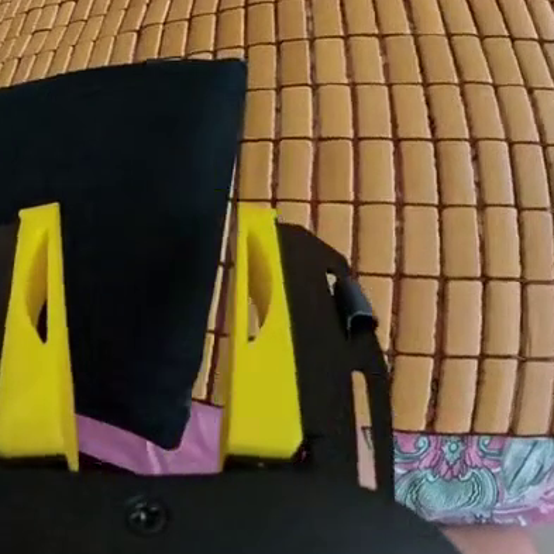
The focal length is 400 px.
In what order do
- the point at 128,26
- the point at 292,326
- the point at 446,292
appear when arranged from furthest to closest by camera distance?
1. the point at 128,26
2. the point at 446,292
3. the point at 292,326

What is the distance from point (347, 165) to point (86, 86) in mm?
220

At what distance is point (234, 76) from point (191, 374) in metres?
0.203

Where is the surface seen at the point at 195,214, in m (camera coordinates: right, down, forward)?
(-0.050, -0.038, 0.241)

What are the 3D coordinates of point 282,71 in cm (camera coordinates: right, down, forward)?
(1.0, -14.3, 26.0)

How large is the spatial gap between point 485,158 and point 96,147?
26.7 centimetres

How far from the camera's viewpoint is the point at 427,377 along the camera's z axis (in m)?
0.218

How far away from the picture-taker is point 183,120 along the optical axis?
0.836ft

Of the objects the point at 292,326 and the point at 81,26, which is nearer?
the point at 292,326

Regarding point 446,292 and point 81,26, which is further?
point 81,26

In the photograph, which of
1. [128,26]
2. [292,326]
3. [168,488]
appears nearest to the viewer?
[168,488]

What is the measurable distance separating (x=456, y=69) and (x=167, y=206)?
220mm

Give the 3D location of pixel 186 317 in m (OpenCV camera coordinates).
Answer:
(-0.052, 0.025, 0.232)

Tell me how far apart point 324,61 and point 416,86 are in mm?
66

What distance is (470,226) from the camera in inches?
8.93

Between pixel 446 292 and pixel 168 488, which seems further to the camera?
pixel 446 292

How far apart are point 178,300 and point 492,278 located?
0.604 ft

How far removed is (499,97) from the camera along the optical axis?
23.6 cm

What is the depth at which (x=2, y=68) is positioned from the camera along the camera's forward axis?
317 mm

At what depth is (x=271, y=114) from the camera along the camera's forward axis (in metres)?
0.256

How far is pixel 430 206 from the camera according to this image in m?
0.233

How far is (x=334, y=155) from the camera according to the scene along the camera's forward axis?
245mm

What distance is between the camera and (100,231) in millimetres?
244
